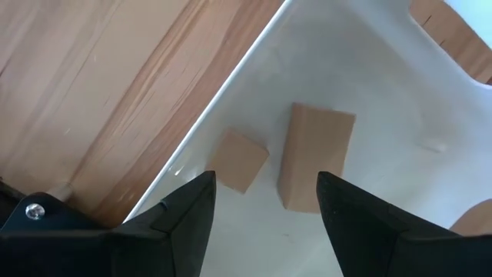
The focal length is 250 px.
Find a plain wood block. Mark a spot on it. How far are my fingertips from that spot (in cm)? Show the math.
Where the fingertips would meet: pixel (270, 184), depth ≈ 11.0 cm
Plain wood block: pixel (320, 127), depth ≈ 14.1 cm
Forward = object depth - fingertip depth = 14.1 - 11.0 = 3.1 cm
Right of the fingertips ≈ 3.1 cm
Down from the fingertips ≈ -2.7 cm
Distance = sqrt(forward^2 + right^2 + down^2) = sqrt(3.1^2 + 3.1^2 + (-2.7)^2) = 5.1 cm
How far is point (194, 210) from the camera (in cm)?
7.2
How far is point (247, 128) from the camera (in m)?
0.167
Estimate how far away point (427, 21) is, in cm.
16.1
